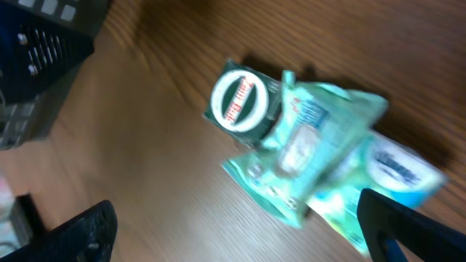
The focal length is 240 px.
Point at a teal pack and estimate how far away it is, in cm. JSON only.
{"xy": [330, 113], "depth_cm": 17.1}
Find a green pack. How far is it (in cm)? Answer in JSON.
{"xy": [242, 111], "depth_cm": 21.5}
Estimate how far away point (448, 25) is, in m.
0.163
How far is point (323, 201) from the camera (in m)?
0.171
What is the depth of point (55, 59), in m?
0.186
